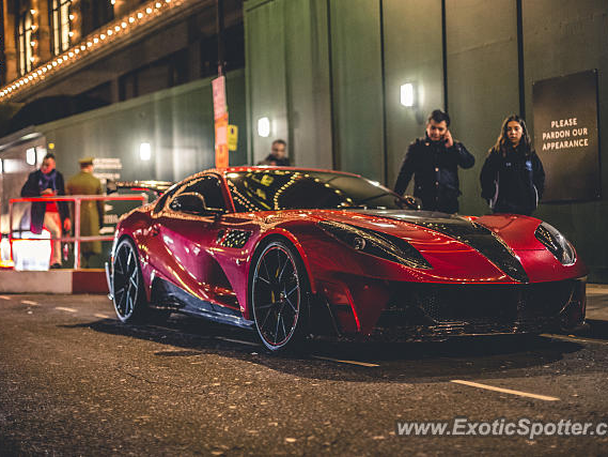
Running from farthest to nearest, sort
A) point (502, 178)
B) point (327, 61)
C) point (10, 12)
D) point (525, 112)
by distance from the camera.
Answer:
point (10, 12)
point (327, 61)
point (525, 112)
point (502, 178)

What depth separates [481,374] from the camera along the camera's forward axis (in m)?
5.11

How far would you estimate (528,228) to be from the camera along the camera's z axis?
6060 millimetres

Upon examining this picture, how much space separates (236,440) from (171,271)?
3.71m

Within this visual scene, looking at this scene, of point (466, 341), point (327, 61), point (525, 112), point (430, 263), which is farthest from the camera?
point (327, 61)

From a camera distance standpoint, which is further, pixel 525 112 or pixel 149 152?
pixel 149 152

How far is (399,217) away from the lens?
6049 millimetres

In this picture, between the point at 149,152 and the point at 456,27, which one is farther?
the point at 149,152

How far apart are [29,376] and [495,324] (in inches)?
115

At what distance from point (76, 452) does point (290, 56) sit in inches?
527

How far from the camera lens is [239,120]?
19.4m

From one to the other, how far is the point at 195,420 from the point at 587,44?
26.5 feet

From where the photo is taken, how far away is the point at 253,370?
5.51 meters

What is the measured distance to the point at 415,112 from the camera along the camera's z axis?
13.3 m

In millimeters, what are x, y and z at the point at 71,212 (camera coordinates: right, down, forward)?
(-3737, -257, 14183)

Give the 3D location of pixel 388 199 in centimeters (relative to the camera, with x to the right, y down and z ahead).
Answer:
(69, -24, 718)

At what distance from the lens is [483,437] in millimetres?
3712

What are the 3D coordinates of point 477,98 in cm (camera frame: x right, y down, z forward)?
(238, -178, 1213)

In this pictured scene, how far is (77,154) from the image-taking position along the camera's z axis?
26281 millimetres

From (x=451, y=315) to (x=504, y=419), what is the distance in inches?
53.0

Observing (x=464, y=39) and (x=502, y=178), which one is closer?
(x=502, y=178)

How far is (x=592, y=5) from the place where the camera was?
1047 cm

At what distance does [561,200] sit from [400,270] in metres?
6.20
